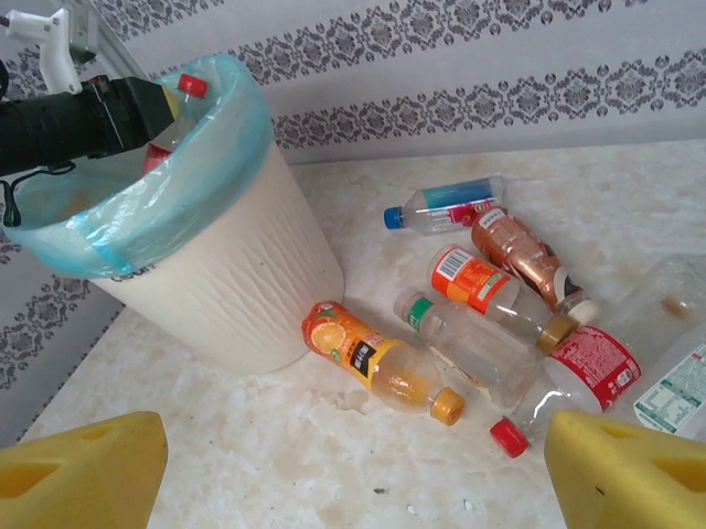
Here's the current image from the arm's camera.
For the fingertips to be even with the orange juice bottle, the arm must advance 27.6 centimetres.
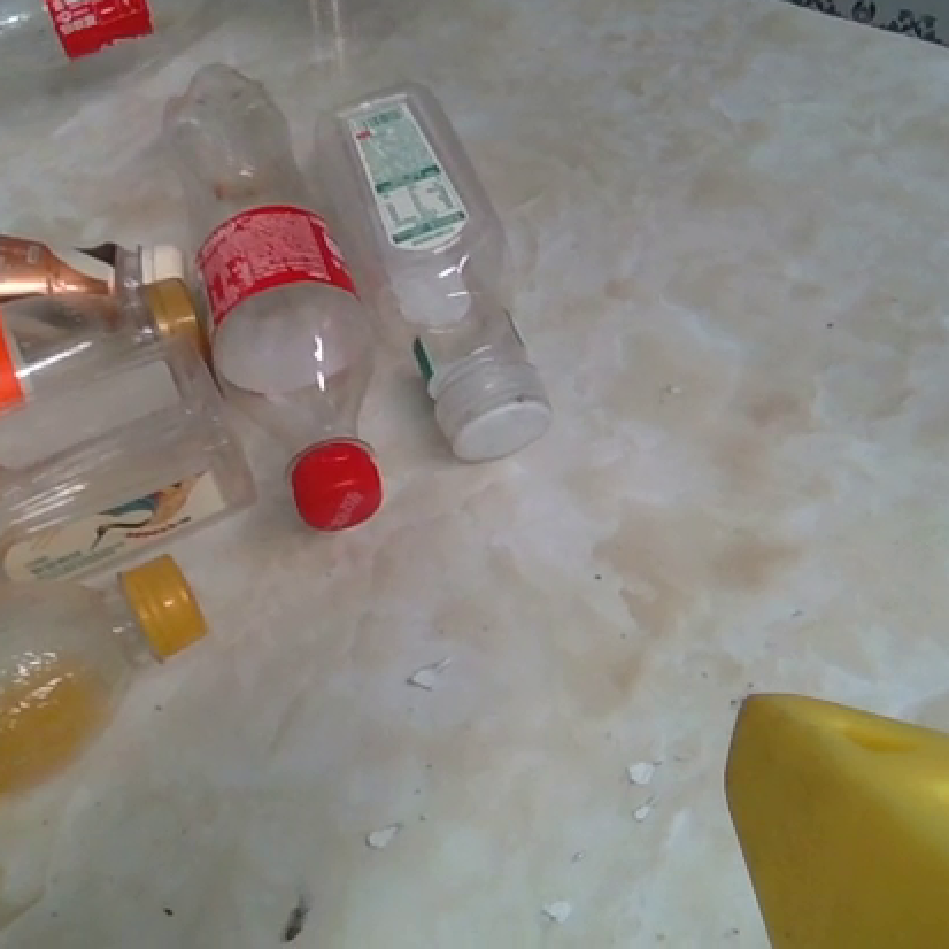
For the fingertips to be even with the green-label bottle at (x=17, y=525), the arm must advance 18.9 centimetres.
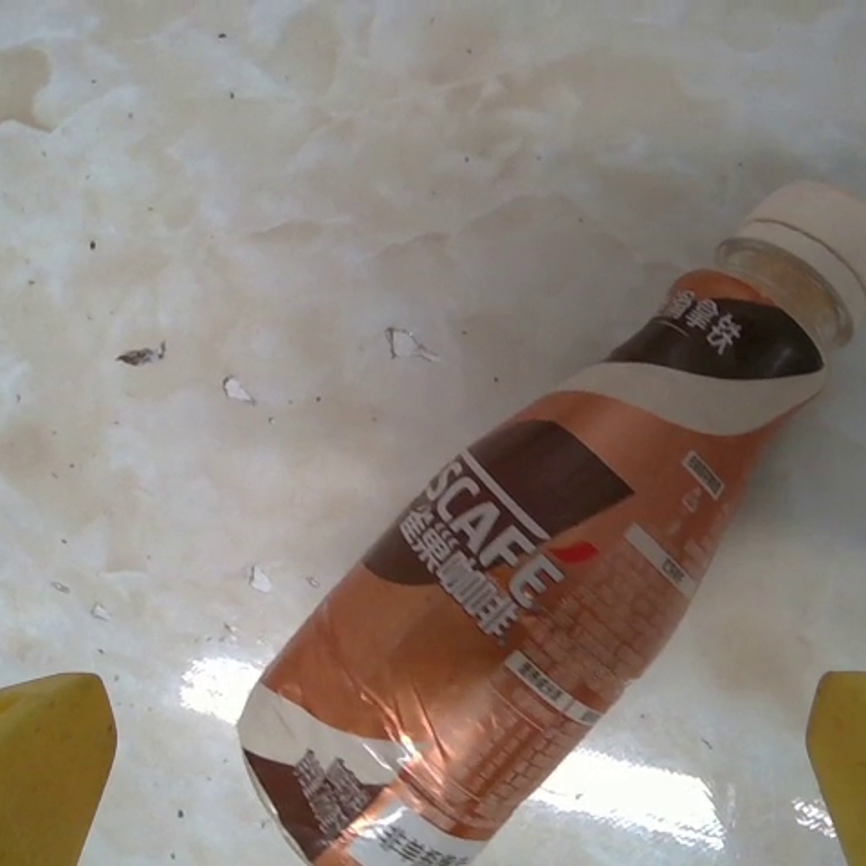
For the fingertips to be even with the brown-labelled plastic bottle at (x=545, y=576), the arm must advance 2.3 centimetres.
